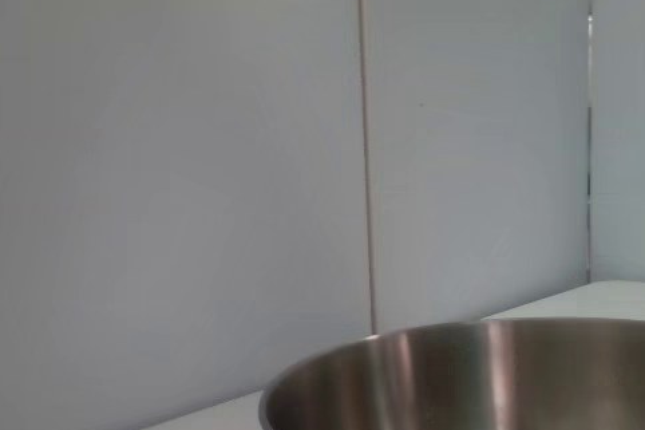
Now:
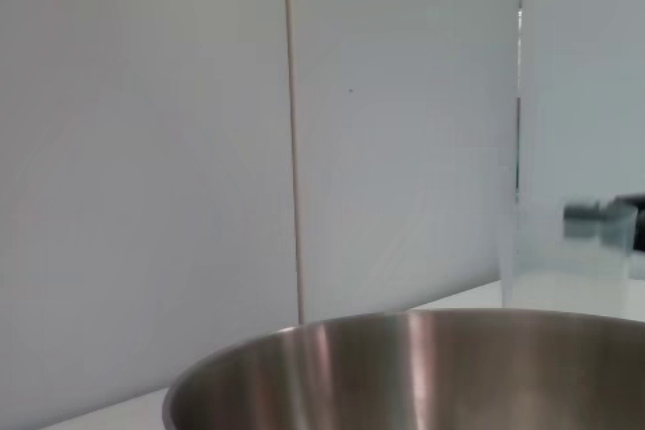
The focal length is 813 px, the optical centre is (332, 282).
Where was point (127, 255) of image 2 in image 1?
[213, 266]
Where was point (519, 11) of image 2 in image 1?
[589, 17]
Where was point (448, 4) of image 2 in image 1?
[520, 15]
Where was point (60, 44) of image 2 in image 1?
[152, 70]
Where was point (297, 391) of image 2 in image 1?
[381, 397]
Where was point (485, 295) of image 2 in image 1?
[560, 303]
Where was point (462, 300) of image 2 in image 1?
[537, 309]
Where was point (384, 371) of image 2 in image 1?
[465, 378]
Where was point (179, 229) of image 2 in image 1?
[261, 242]
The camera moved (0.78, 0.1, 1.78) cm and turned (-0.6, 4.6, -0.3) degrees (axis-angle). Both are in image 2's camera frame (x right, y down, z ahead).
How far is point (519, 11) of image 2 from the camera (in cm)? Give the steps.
In image 1: (589, 17)
Lens distortion: small
With the camera's turn undone = (589, 17) rotated by (0.6, -4.6, 0.3) degrees = (521, 15)
Shift in y = 15 − 11 = 4 px, too small to triangulate
Estimated depth ≈ 92.9 cm
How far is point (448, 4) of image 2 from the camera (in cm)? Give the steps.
In image 1: (520, 15)
Lens distortion: small
With the camera's turn undone = (520, 15) rotated by (0.6, -4.6, 0.3) degrees = (454, 10)
Shift in x = 454 − 448 = 6 px, too small to triangulate
Estimated depth ≈ 81.7 cm
